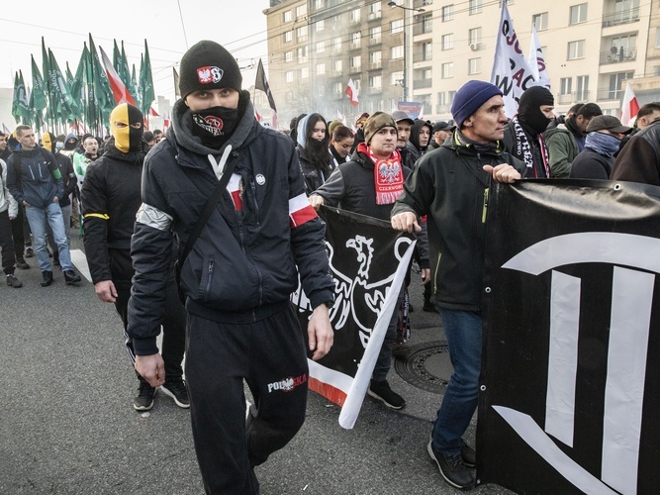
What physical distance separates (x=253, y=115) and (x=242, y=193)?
35cm

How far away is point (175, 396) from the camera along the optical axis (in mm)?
3804

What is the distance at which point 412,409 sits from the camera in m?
3.58

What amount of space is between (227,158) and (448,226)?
118 centimetres

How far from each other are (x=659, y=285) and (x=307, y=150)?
13.4 ft

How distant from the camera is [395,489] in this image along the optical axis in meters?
2.72

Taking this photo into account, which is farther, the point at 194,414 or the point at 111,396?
the point at 111,396

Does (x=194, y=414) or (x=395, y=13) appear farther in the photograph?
(x=395, y=13)

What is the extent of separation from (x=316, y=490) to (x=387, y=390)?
105 cm

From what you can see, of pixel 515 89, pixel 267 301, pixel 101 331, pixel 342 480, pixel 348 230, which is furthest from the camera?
pixel 515 89

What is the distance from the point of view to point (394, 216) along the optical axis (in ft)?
9.12

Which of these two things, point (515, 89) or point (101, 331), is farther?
point (515, 89)

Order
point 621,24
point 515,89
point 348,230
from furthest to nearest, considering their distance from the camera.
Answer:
point 621,24 → point 515,89 → point 348,230

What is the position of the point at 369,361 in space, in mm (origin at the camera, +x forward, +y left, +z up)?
(2881, -214, -619)

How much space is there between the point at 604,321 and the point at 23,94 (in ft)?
85.4

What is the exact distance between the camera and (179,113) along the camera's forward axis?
224 cm

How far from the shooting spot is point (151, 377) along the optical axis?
2.19 m

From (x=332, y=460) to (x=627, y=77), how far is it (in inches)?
1800

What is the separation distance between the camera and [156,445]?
323 centimetres

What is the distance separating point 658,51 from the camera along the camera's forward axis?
39553mm

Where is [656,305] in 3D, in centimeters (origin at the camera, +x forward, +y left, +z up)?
(186, -114, -20)

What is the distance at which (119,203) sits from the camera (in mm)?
3725

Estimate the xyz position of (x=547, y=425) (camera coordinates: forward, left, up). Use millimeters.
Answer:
(2245, -918, -749)
